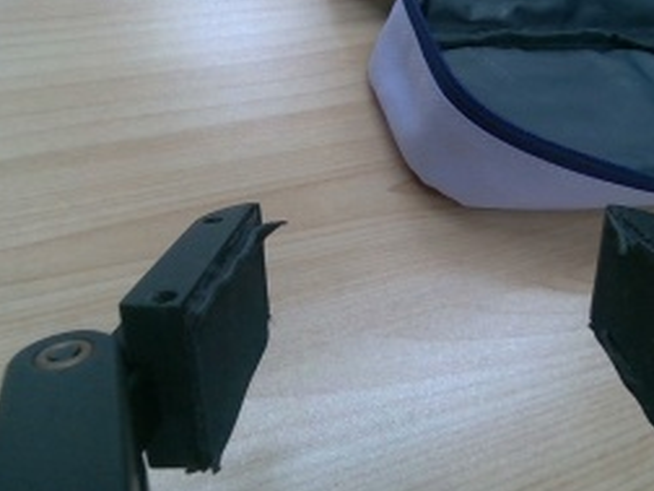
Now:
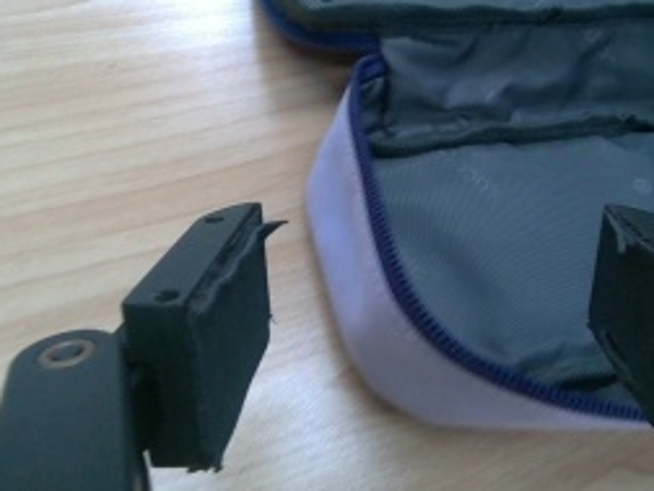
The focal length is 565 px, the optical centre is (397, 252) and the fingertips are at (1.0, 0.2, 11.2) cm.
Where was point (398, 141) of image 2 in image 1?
[438, 35]
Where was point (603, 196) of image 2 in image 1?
[594, 87]
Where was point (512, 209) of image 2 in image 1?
[526, 91]
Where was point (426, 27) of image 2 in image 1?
out of view
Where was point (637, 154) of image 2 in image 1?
[620, 62]
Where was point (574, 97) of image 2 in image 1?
[570, 20]
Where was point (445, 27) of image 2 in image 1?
out of view
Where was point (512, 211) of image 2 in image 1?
[526, 93]
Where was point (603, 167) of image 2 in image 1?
[594, 69]
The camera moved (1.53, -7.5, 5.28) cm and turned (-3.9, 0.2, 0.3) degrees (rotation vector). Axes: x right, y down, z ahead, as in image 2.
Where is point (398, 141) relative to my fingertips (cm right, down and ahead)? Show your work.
Same point in image 1: (438, 35)
Lens distortion: small
Corrected for the turn = (438, 35) rotated by (3.9, -0.2, -0.3) degrees = (436, -11)
Parallax in y = -11 - 141 = -152 px
Pixels from centre = -11 - 252 = -263 px
Depth = (focal length * move down - pixels from centre * move ahead) / parallax = (565 * (-7.5) - (-263) * 5.28) / (-152) = (-4237.5 - (-1388.64)) / (-152) = -2848.86 / (-152) = 18.7 cm
Right of the camera = (x - centre x) * depth / focal length = (398 - 397) * 18.7 / 565 = 0.0 cm
Down from the camera = (y - centre y) * depth / focal length = (141 - 252) * 18.7 / 565 = -3.7 cm
Offset = (right, down, depth) - fingertips = (0.0, -3.7, 18.7) - (1.0, 0.2, 11.2) = (-1.0, -3.9, 7.5) cm
Between the fingers? no
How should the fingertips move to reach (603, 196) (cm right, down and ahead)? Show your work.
Same point in image 1: (594, 87)
Lens distortion: small
Corrected for the turn = (594, 87) rotated by (3.9, -0.2, -0.3) degrees = (595, 44)
Parallax in y = 44 - 196 = -152 px
Pixels from centre = 44 - 252 = -208 px
Depth = (focal length * move down - pixels from centre * move ahead) / parallax = (565 * (-7.5) - (-208) * 5.28) / (-152) = (-4237.5 - (-1098.24)) / (-152) = -3139.26 / (-152) = 20.7 cm
Right of the camera = (x - centre x) * depth / focal length = (603 - 397) * 20.7 / 565 = 7.5 cm
Down from the camera = (y - centre y) * depth / focal length = (196 - 252) * 20.7 / 565 = -2.1 cm
Offset = (right, down, depth) - fingertips = (7.5, -2.1, 20.7) - (1.0, 0.2, 11.2) = (6.5, -2.3, 9.5) cm
Between the fingers? no
